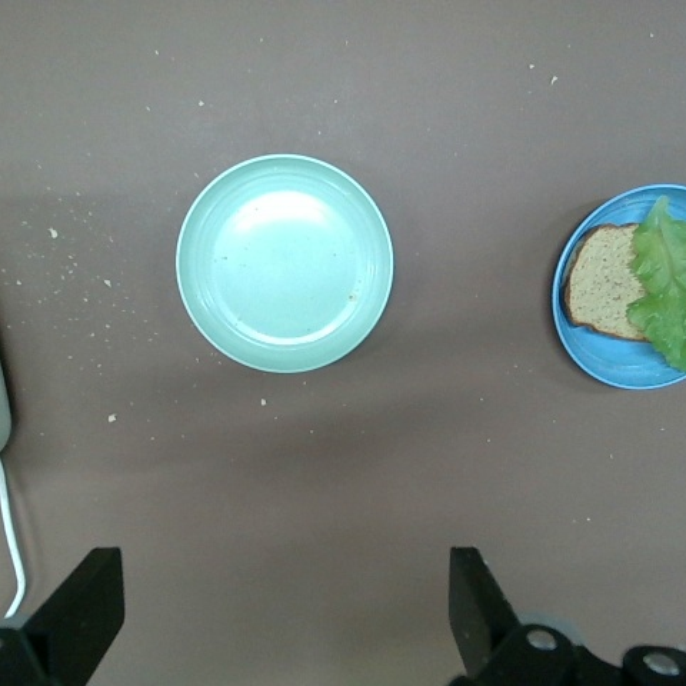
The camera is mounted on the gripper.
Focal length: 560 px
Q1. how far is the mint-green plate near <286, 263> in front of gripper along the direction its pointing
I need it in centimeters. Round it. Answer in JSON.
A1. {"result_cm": 37}

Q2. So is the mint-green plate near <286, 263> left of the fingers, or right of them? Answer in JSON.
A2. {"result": "left"}

